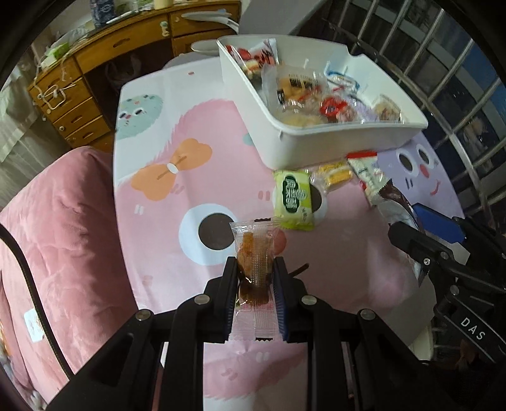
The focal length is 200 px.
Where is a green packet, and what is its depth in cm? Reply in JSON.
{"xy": [292, 206], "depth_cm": 20.6}
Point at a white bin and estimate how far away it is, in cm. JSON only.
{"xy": [283, 146], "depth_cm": 17.9}
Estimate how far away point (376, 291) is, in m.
0.20
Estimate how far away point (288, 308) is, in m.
0.07
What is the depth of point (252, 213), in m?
0.22
